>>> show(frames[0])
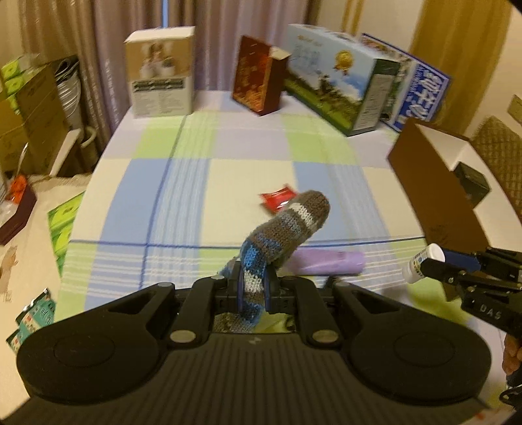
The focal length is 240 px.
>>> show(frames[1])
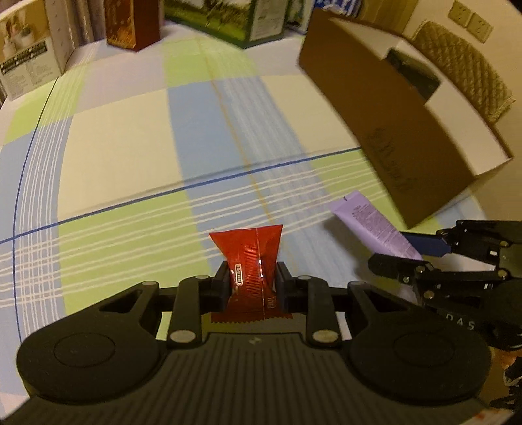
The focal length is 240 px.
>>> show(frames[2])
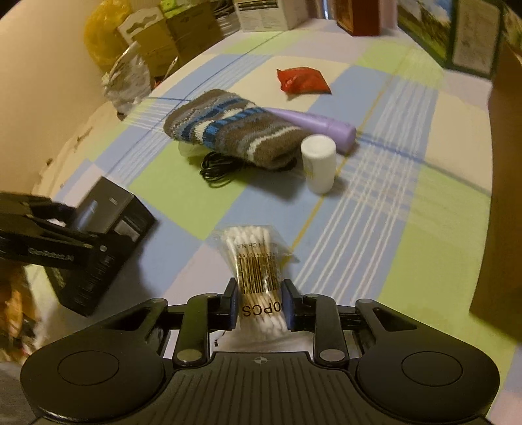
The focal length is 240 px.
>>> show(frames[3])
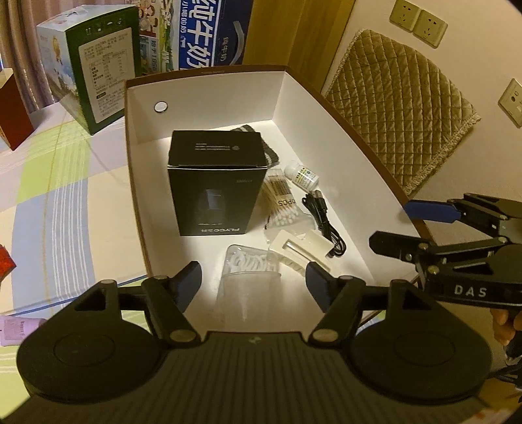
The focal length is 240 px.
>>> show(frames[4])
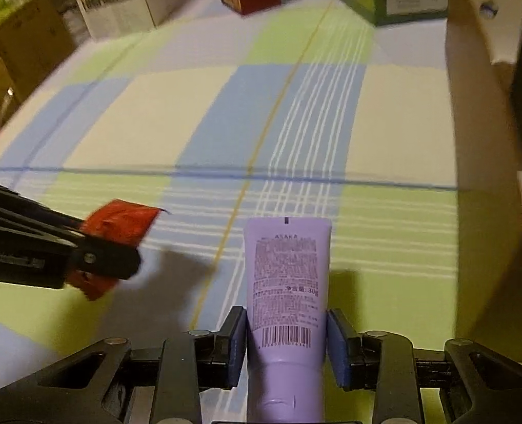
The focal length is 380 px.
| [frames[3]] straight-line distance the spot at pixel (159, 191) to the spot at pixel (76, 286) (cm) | 16 |
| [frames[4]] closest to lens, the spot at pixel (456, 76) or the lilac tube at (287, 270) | lilac tube at (287, 270) |
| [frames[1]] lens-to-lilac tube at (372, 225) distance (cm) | 18 |
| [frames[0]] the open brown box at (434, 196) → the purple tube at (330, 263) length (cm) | 23 |
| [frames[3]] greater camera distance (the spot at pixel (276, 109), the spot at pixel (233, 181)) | spot at pixel (276, 109) |
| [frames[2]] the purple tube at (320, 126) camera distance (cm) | 21 |
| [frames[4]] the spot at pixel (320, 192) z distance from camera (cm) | 27 |
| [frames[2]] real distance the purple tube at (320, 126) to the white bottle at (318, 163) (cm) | 6 |
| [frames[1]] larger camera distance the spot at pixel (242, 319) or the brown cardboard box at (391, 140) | brown cardboard box at (391, 140) |
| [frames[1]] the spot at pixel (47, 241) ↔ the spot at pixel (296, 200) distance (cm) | 26 |
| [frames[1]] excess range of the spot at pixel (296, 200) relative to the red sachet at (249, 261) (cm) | 10 |
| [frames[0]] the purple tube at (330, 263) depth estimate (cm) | 29 |
